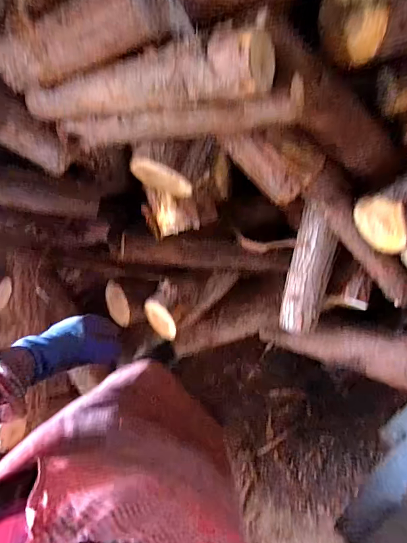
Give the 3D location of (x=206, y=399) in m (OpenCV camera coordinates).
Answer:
(0.010, 0.443, 1.286)

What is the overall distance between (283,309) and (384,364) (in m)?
0.361

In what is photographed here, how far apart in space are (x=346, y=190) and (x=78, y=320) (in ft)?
2.005

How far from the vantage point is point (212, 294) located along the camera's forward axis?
105.5cm

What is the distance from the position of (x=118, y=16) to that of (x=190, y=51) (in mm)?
136

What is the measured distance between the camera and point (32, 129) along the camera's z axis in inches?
30.54

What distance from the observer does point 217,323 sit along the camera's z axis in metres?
1.099

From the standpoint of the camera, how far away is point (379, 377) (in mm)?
1091

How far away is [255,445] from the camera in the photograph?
1302 millimetres

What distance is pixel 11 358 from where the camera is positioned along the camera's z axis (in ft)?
1.390

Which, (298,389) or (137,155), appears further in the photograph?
(298,389)

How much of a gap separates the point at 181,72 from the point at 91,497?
1.683 ft

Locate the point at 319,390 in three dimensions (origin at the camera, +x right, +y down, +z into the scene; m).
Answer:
(0.403, 0.415, 1.291)

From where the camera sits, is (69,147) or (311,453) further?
(311,453)

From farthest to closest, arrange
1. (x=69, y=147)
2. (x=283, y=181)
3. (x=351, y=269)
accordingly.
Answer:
(x=351, y=269), (x=69, y=147), (x=283, y=181)

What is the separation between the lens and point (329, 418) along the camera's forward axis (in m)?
1.282

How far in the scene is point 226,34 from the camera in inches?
19.34

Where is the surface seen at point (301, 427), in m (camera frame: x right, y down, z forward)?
(0.343, 0.546, 1.298)

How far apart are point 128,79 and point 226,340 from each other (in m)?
0.768

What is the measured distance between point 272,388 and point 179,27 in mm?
1135

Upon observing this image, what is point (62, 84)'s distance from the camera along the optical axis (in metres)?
0.656

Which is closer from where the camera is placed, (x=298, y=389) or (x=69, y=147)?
(x=69, y=147)

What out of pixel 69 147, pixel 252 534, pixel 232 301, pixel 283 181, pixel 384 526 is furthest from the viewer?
pixel 252 534
